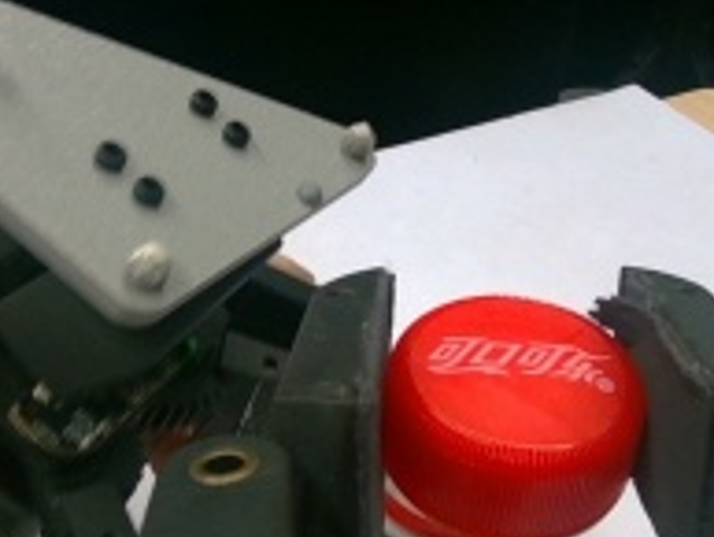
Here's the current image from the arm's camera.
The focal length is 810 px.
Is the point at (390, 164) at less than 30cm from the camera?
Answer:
No
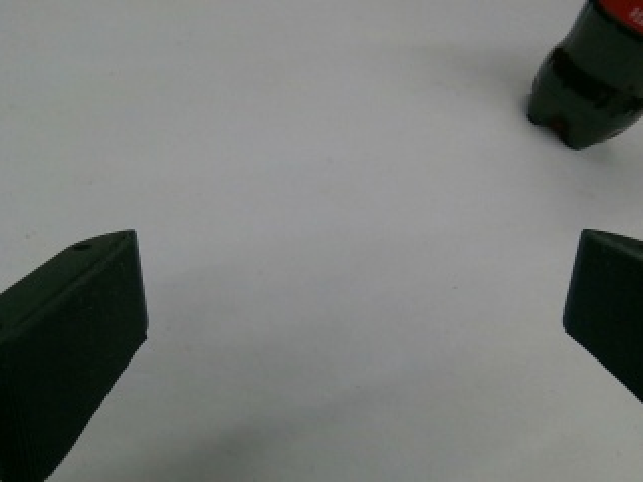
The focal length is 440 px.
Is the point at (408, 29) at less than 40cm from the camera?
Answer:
Yes
